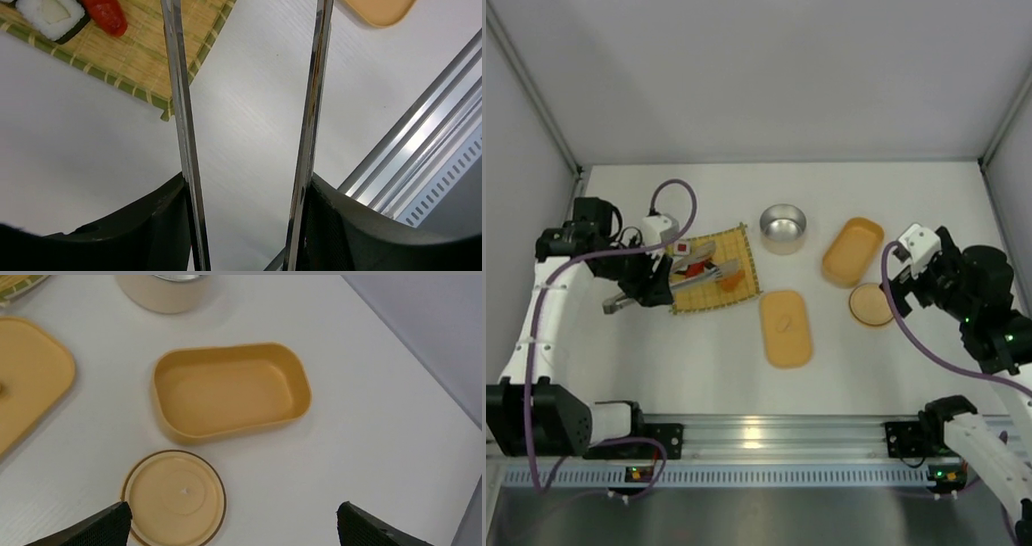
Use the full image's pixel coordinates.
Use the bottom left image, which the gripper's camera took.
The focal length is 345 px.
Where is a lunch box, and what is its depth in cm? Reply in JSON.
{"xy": [232, 419], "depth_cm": 41.9}
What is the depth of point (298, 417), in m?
0.413
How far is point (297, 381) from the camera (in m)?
0.441
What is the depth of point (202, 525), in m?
0.368
